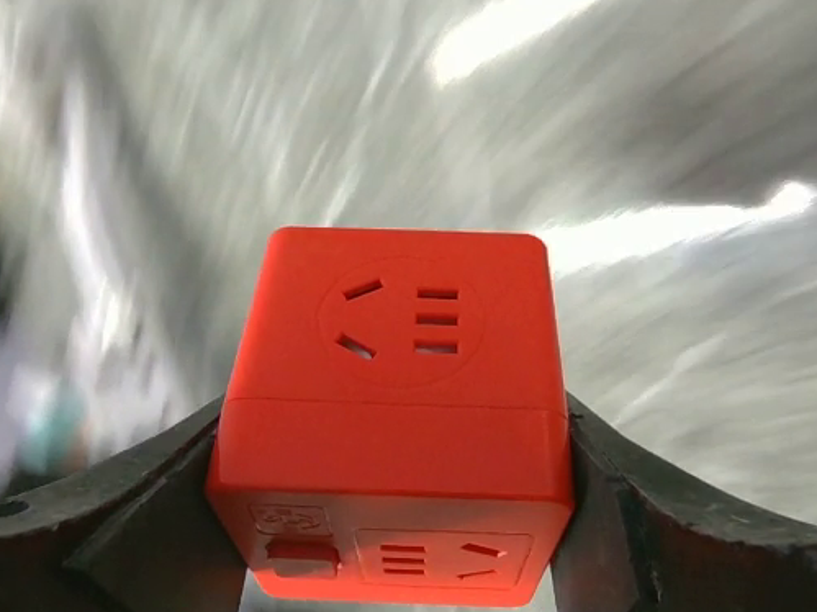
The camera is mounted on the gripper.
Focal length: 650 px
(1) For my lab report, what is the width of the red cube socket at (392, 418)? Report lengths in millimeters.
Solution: Just about 58 mm.
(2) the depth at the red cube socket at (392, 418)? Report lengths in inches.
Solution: About 4.1 in from the camera.
